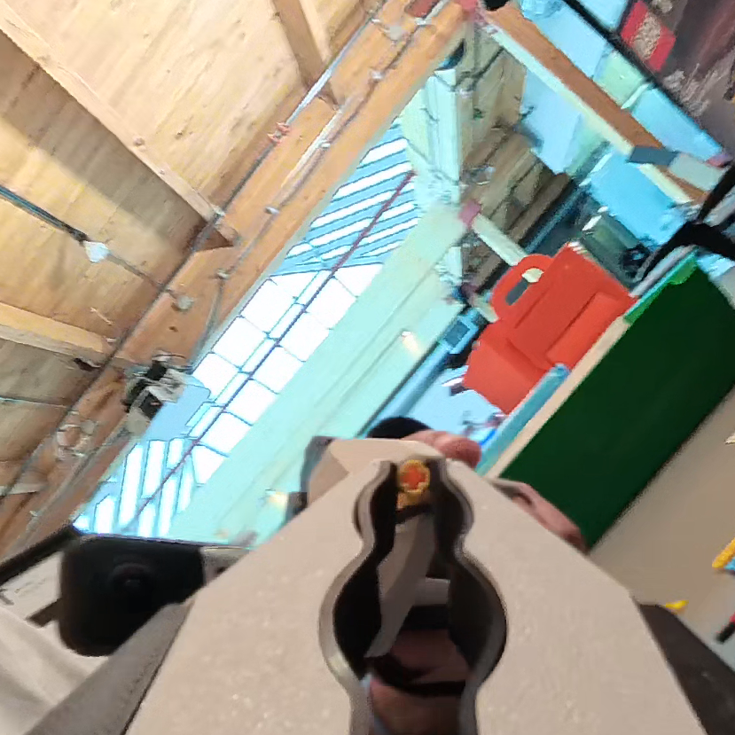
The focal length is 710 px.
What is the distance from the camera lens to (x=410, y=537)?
152 mm

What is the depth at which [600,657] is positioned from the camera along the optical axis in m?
0.08

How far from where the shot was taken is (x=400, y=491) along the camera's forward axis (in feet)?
0.48

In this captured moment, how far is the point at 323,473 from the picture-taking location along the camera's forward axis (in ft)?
0.73

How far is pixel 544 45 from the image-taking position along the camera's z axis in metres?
5.59

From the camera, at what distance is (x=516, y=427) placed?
1210 mm

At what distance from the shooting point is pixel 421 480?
0.476 ft

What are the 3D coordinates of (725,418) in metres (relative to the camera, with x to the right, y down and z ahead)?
(0.281, 0.047, 0.541)

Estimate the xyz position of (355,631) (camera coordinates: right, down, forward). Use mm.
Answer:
(-2, 39, 97)

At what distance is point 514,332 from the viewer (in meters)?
1.54

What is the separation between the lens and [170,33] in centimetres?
437.7
